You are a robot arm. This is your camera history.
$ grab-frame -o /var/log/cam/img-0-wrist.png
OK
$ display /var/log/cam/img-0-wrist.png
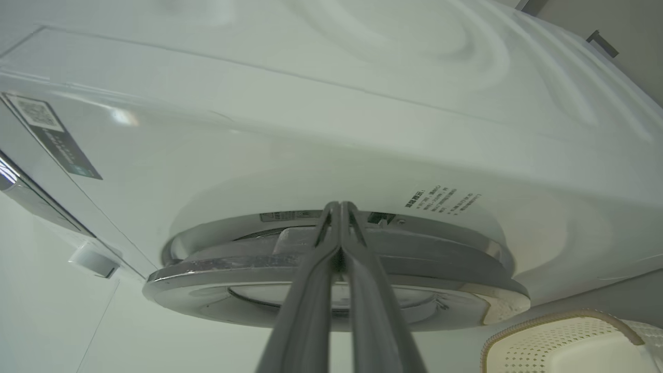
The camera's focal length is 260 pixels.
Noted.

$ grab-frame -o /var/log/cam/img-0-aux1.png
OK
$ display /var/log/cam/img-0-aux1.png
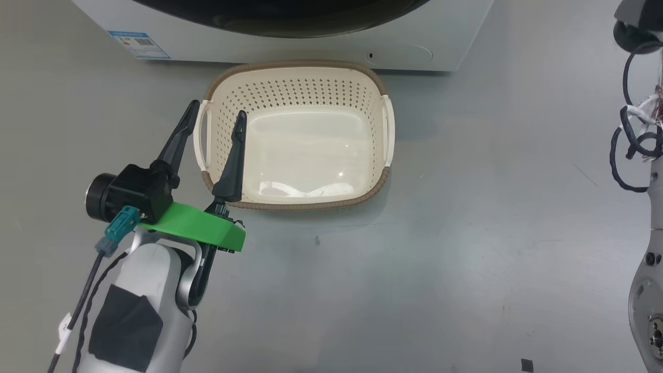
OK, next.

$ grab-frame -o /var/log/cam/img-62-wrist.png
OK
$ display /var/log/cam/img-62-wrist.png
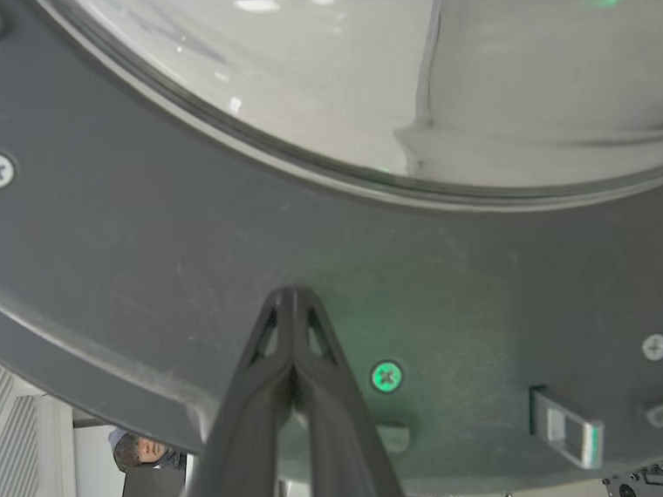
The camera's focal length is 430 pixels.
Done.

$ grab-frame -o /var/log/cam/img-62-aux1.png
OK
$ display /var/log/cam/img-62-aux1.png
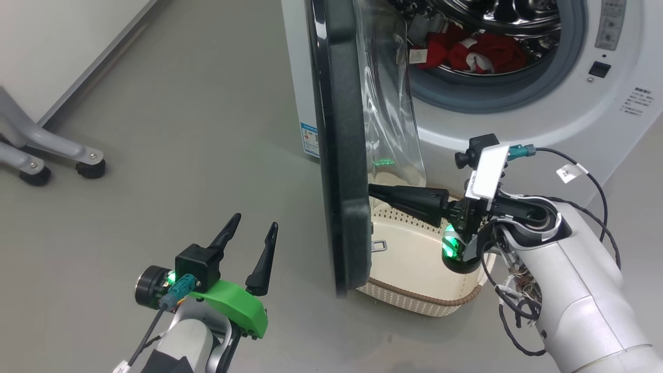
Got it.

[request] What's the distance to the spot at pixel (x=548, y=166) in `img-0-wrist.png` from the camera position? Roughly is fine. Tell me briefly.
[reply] Roughly 15 centimetres from the viewpoint.
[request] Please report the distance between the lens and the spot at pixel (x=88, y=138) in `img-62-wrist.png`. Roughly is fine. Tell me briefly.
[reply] That's 11 centimetres.
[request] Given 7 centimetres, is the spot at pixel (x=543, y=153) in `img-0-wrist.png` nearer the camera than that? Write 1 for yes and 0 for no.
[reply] 0
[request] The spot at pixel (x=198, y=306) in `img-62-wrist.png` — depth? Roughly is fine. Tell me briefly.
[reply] Roughly 12 centimetres from the viewpoint.
